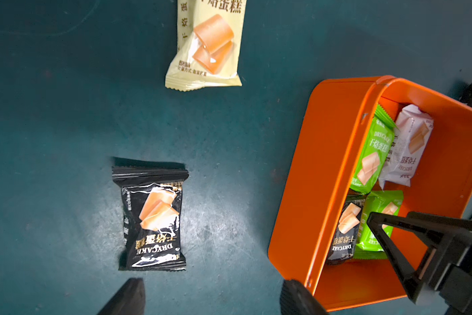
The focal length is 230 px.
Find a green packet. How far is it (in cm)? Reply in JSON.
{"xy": [376, 147], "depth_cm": 22.1}
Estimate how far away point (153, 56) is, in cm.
14.8
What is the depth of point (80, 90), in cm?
13.9
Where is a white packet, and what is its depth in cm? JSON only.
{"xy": [414, 124], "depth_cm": 22.9}
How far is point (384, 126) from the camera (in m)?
0.218
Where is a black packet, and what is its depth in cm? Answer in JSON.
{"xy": [151, 186], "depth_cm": 15.6}
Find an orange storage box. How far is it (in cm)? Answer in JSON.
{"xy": [358, 283], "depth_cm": 23.8}
